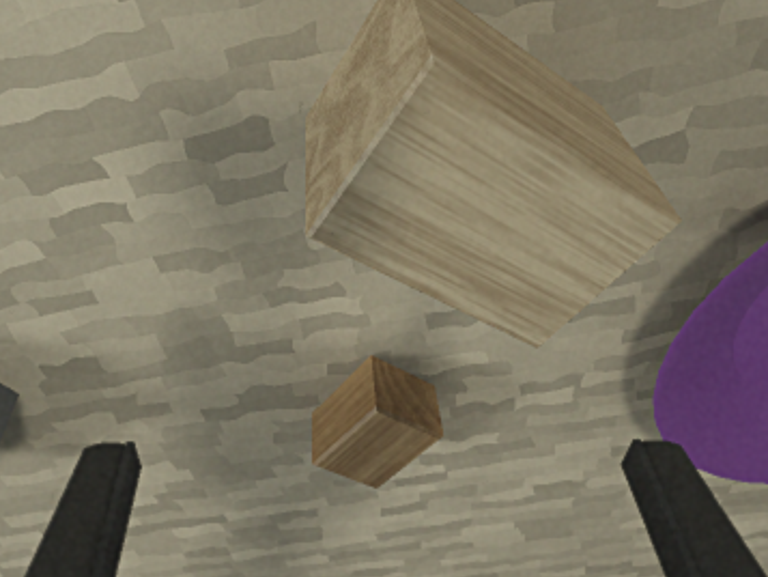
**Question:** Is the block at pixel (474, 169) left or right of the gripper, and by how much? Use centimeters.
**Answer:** 2.4 cm to the right

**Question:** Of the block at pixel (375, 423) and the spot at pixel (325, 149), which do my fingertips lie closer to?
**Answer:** The spot at pixel (325, 149)

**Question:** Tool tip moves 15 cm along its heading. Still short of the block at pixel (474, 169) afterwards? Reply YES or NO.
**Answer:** NO

